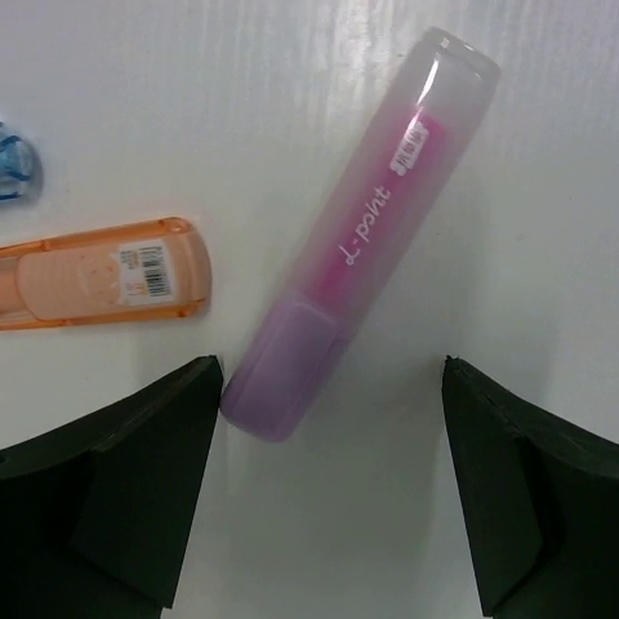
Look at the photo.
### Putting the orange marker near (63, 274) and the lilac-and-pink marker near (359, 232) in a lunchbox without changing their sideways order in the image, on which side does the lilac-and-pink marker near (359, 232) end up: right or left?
right

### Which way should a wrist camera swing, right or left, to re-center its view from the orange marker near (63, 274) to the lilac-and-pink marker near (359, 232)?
right

